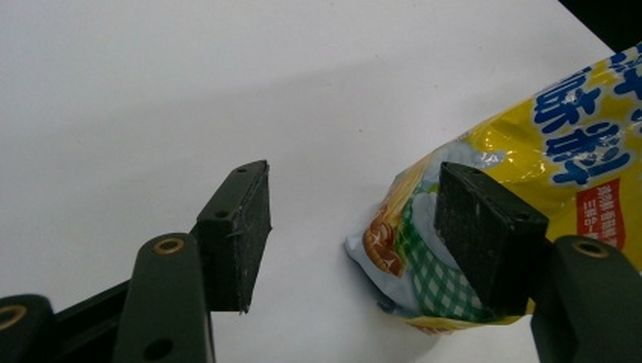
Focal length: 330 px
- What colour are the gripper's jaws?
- Black
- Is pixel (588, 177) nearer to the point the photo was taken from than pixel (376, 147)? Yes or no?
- Yes
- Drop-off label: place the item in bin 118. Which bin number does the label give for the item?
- The label says the item goes in bin 118.
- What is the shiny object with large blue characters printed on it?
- A plastic food packet
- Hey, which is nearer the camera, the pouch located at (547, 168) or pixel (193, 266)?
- Pixel (193, 266)
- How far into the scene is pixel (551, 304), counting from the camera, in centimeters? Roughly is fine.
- Approximately 6 centimetres
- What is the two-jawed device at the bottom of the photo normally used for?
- It is used for grasping and holding objects.
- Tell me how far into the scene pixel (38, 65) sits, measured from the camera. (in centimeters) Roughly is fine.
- Approximately 19 centimetres
